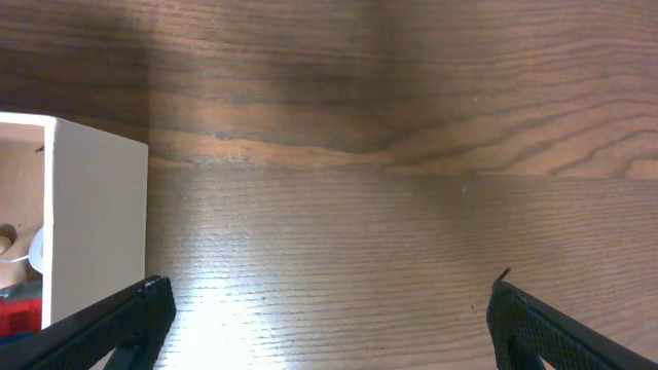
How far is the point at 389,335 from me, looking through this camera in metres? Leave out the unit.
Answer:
0.253
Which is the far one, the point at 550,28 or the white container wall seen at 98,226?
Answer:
point at 550,28
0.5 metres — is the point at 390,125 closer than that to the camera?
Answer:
yes
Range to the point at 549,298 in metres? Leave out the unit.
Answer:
0.279
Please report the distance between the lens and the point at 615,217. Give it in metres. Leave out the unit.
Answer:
0.290
